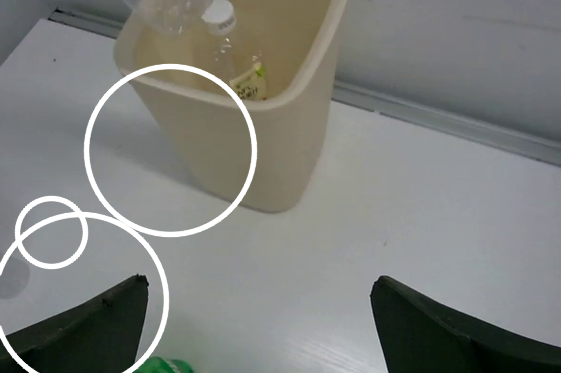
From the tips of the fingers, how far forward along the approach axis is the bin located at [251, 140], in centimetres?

23.3cm

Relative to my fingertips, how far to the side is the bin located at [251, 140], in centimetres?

left 1.0cm

